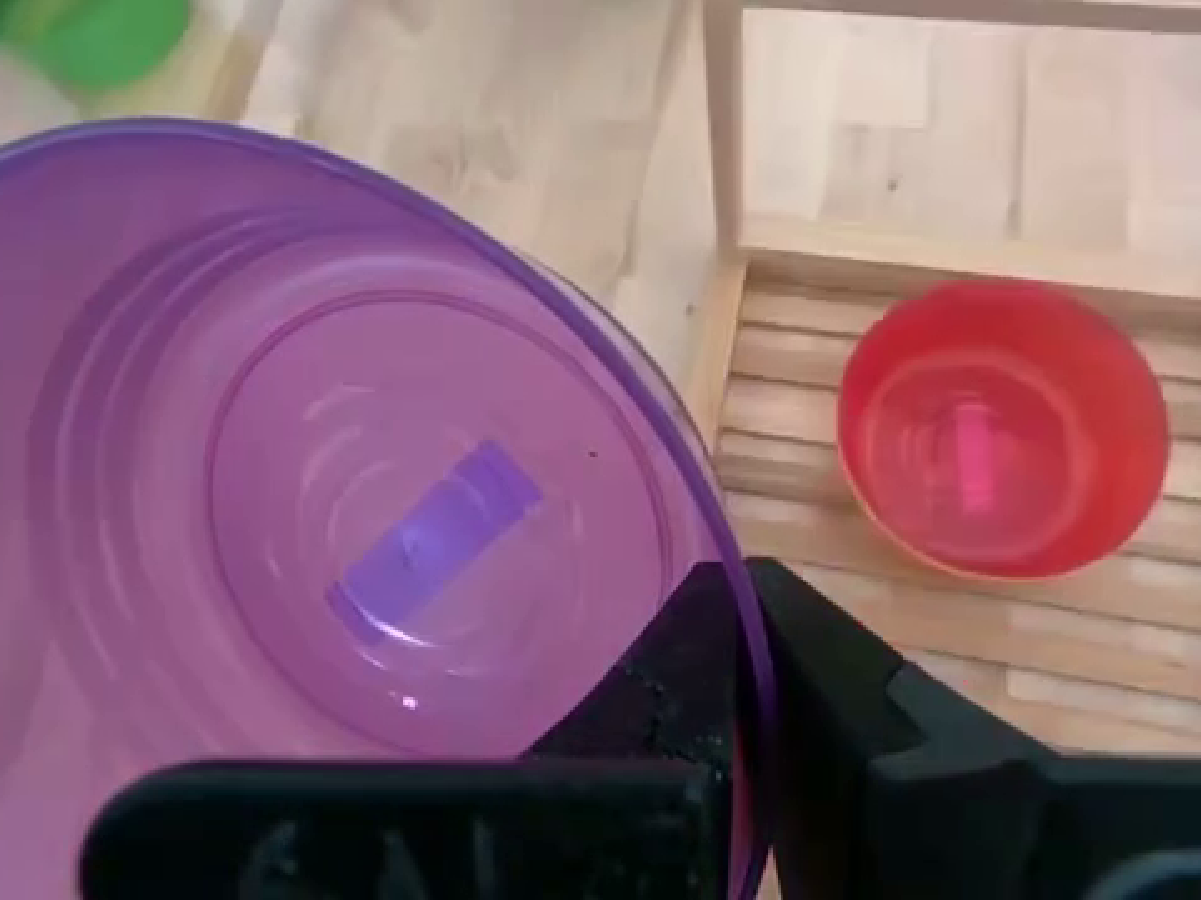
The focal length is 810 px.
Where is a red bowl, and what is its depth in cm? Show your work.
Position in the image: (1002, 428)
Opposite edges: (1002, 281), (1002, 578)
Span in the image = 578 - 281 = 297 px
Real span: about 11.6 cm
Depth = focal length * real span / span in the image = 810 * 11.6 / 297 = 31.6 cm
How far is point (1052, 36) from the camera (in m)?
0.40
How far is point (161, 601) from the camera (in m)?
0.13
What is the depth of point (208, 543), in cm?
13.3
